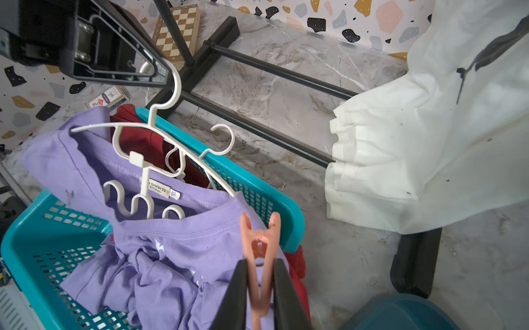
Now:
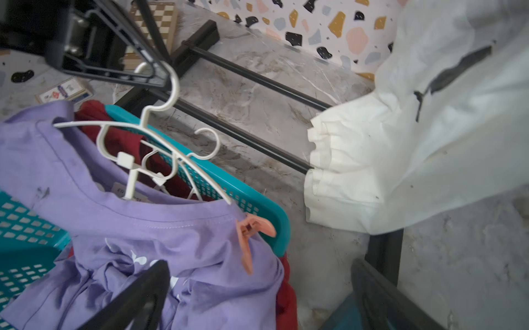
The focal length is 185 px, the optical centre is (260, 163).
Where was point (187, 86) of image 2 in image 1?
[209, 84]
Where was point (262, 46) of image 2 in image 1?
[283, 36]
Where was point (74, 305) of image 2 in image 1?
[113, 283]
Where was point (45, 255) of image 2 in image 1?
[95, 239]
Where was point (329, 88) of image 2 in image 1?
[355, 74]
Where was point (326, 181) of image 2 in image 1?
[349, 175]
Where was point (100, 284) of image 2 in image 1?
[133, 266]
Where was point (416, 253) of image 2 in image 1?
[459, 258]
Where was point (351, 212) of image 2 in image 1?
[377, 209]
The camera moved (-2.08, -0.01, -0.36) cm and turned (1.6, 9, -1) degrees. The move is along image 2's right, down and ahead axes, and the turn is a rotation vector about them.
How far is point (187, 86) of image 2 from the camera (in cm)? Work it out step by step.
Same point in image 1: (209, 84)
Lens distortion: small
With the camera's turn undone = (209, 84) rotated by (-1.6, -9, 1) degrees = (178, 85)
Parallax in x = 178 − 187 = -9 px, too small to triangulate
Estimated depth ≈ 46.5 cm
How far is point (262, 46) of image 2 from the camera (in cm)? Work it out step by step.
Same point in image 1: (283, 36)
Lens distortion: small, but non-square pixels can throw off triangulation
Estimated depth ≈ 54.5 cm
